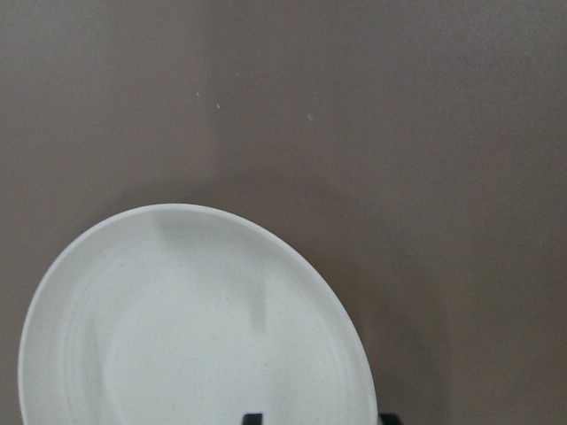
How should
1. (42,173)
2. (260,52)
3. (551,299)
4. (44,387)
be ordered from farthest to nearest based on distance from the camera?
(42,173) → (44,387) → (260,52) → (551,299)

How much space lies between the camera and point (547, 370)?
0.599 ft

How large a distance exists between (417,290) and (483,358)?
42 mm

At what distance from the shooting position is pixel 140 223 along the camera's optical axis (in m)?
0.220

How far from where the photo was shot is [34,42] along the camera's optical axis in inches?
10.36

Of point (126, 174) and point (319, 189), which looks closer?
point (319, 189)

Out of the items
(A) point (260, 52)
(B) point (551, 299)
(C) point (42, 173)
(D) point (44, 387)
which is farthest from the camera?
(C) point (42, 173)

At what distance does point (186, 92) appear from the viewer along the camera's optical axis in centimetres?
23.1

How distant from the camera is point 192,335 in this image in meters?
0.229

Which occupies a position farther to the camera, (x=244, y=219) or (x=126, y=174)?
(x=126, y=174)

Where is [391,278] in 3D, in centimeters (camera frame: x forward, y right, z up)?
(20.1, 5.2, -3.3)

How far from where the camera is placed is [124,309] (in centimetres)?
24.2

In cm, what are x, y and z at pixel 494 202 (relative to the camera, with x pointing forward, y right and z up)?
(18.6, 9.5, 0.4)

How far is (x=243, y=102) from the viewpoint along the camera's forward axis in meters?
0.221

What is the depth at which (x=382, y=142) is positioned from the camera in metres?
0.200

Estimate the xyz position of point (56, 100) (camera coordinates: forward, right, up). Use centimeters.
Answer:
(25.9, -14.5, 7.0)

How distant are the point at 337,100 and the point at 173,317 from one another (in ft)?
0.490

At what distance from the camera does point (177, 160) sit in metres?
0.235

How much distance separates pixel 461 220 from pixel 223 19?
162 millimetres

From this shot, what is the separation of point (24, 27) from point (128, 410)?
0.251 metres

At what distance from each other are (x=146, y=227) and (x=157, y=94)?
0.078 metres

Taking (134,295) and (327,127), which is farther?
(134,295)

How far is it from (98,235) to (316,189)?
0.395ft
